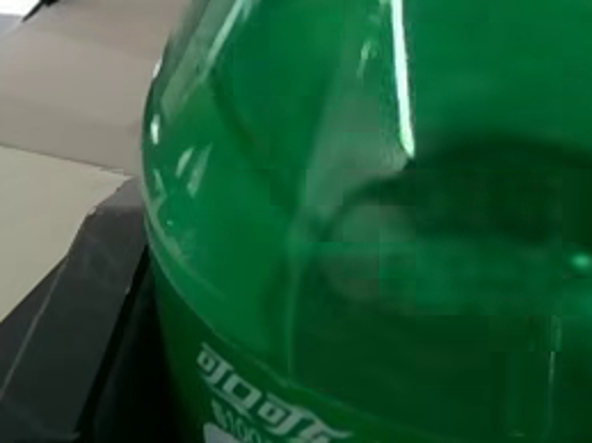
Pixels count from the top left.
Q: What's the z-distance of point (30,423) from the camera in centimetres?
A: 6.3 cm
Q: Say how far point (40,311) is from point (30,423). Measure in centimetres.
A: 1.0 cm
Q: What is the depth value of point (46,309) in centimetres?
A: 7.1 cm
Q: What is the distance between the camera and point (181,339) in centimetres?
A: 6.3 cm
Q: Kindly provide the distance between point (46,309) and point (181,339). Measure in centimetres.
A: 1.3 cm
